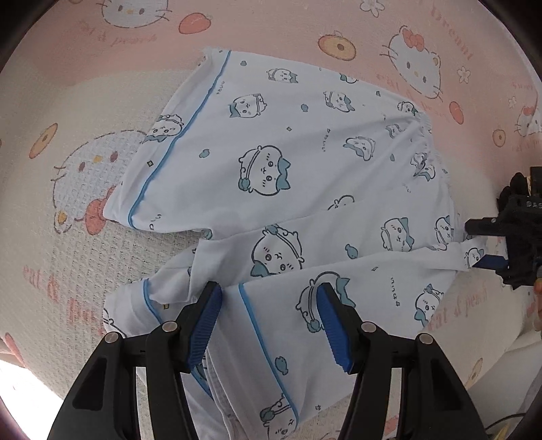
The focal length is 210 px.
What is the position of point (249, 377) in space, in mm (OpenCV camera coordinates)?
(-12, 91, 103)

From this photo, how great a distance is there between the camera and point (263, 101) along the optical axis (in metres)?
0.18

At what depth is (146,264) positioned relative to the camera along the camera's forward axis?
0.398 feet

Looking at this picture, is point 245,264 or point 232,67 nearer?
point 245,264

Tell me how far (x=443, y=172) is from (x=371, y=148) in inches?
4.52

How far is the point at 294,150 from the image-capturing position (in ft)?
0.52

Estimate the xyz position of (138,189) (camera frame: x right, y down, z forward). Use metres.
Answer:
(-0.095, -0.028, 0.128)

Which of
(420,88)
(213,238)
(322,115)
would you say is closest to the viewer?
(213,238)

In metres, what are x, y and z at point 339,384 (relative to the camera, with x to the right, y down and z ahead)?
(0.049, 0.110, 0.109)

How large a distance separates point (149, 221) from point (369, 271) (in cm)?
15.5

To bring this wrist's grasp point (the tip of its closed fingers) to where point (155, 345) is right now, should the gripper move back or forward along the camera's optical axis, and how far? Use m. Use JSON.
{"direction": "back", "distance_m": 0.070}

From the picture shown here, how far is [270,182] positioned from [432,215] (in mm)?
163

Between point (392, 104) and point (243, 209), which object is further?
point (392, 104)

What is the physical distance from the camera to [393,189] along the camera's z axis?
0.533 ft

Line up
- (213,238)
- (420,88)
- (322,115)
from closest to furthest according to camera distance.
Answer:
(213,238) → (322,115) → (420,88)

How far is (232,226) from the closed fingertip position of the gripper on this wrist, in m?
0.04

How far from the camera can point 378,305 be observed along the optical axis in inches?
5.08

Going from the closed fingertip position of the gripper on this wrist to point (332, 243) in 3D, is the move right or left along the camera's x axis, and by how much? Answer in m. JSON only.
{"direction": "right", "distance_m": 0.044}

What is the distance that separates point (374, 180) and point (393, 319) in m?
0.12

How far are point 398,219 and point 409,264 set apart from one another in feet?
0.13

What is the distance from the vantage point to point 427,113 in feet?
0.80

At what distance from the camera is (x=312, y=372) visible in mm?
111

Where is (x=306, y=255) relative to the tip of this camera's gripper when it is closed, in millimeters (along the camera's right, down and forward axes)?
(24, -16, 4)

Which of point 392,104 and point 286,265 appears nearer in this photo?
point 286,265

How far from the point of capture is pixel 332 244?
139 mm

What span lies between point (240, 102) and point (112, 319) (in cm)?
20.7

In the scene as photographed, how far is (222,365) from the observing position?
0.331ft
